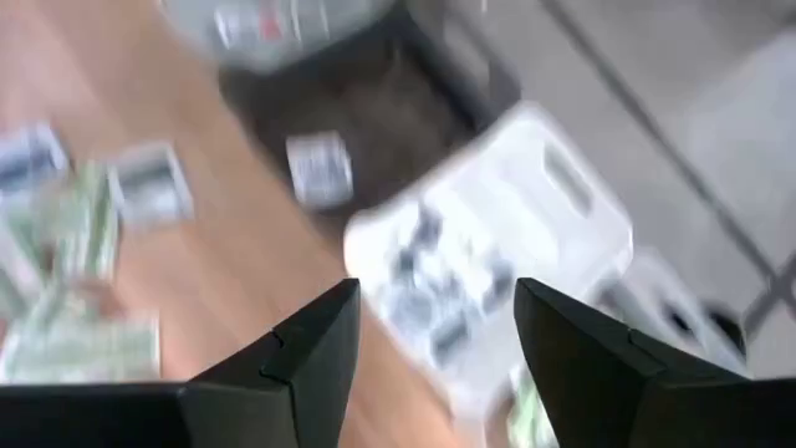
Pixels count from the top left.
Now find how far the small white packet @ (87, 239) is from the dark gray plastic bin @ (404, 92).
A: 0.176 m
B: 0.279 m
B
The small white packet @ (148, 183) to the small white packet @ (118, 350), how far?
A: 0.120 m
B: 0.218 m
A
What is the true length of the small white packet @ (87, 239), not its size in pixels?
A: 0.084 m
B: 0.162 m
A
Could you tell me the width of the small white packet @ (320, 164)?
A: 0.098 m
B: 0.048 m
B
